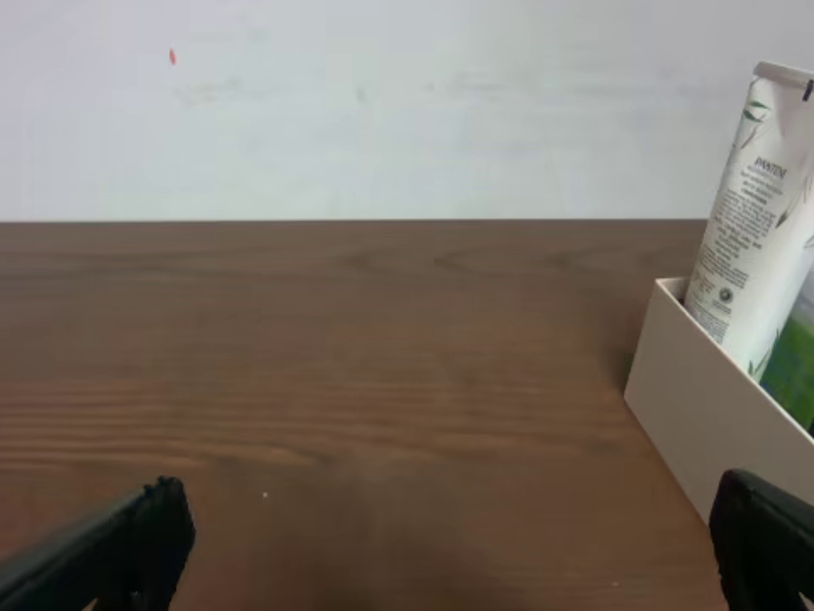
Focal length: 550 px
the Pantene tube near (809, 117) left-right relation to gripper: Right.
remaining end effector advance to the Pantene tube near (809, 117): 179 mm.
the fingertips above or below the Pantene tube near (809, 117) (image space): Below.
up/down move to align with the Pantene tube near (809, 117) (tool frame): Up 42 mm.
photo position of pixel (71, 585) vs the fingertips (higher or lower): Lower.
